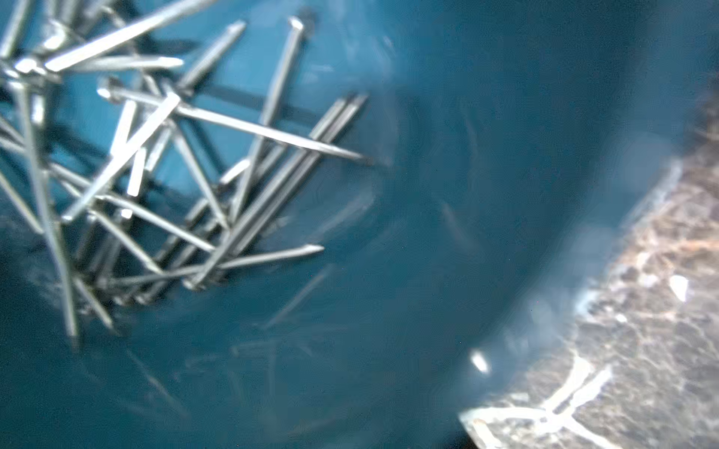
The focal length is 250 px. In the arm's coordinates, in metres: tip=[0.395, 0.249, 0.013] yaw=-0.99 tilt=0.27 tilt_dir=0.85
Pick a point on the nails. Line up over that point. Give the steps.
Nails: pixel (155, 155)
Spot straight below the gripper: (357, 372)
Offset right in the picture ~ -0.067 m
Offset up in the picture ~ 0.074 m
Picture right, in the arm's axes = (cos(yaw), sin(yaw)) = (cos(-0.99), sin(-0.99)) = (0.549, -0.836)
Picture up, in the arm's axes = (-sin(yaw), cos(yaw)) = (0.836, 0.549)
Move = offset right * picture right + offset up * picture up = -0.067 * (0.549, -0.836) + 0.074 * (0.836, 0.549) = (0.025, 0.097) m
Goal = tip + move = (0.395, 0.249) + (0.025, 0.097) = (0.420, 0.346) m
Length of the move = sqrt(0.025**2 + 0.097**2) = 0.100 m
Already lined up (within 0.02 m)? 0.100 >= 0.02, so no
